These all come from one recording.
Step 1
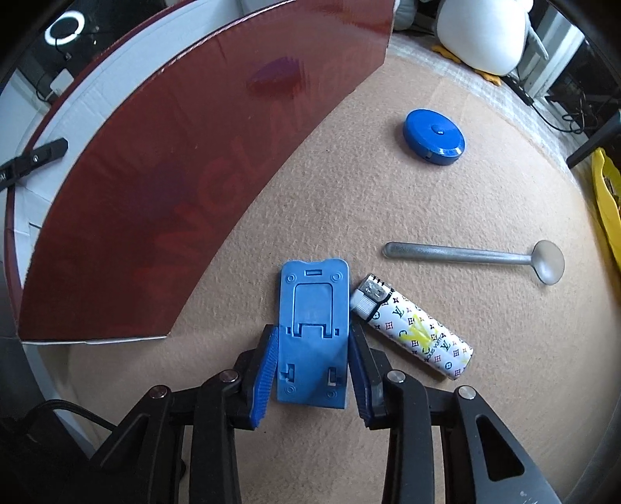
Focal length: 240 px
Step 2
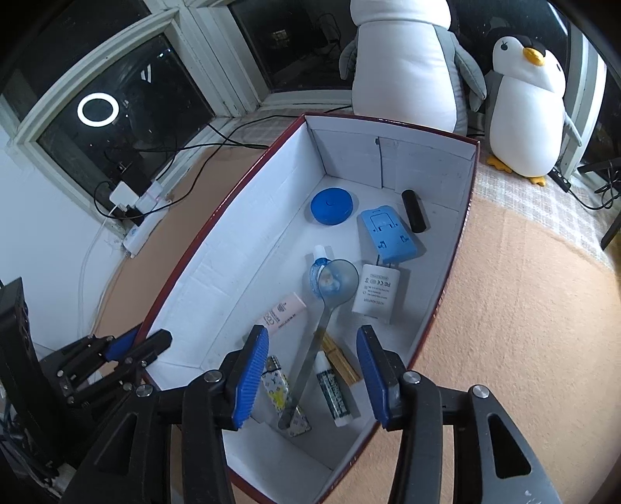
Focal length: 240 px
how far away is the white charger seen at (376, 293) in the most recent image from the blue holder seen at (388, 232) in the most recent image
A straight line from the blue holder seen at (388, 232) in the most recent image to the white charger seen at (376, 293) in the most recent image would be 2.7 inches long.
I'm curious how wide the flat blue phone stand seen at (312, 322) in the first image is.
The real width of the flat blue phone stand seen at (312, 322) in the first image is roughly 1.4 inches.
